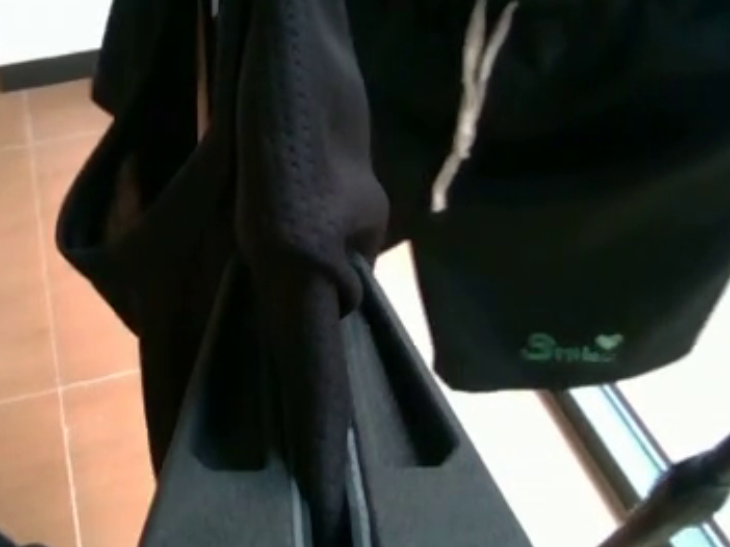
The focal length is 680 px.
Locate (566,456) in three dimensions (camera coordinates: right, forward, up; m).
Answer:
(0.365, 1.321, -0.342)

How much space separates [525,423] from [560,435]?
6.6 centimetres

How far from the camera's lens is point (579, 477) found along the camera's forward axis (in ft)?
4.261

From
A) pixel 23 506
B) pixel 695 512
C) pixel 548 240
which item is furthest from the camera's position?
pixel 23 506

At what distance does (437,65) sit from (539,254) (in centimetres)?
19.4

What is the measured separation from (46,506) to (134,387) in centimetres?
27.9

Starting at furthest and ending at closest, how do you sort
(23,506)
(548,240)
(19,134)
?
(19,134) > (23,506) > (548,240)

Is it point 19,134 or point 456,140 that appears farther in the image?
point 19,134

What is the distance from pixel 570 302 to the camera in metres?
0.640

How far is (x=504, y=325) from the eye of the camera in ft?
2.225

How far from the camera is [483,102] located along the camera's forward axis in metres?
0.521

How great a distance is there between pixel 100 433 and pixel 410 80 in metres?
0.975

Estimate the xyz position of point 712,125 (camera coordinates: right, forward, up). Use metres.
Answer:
(0.228, 0.496, 0.098)

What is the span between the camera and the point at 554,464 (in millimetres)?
1310

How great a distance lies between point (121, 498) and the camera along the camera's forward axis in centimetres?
112.9

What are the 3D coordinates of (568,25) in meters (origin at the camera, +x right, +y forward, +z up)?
(0.129, 0.470, 0.161)

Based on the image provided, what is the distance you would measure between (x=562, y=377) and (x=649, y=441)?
0.714 metres

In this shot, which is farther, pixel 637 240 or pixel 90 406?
pixel 90 406

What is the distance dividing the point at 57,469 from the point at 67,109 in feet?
3.652

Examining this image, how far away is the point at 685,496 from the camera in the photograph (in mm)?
425

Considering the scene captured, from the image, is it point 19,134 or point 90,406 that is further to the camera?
point 19,134

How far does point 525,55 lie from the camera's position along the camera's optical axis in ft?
1.601

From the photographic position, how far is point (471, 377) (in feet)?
2.416
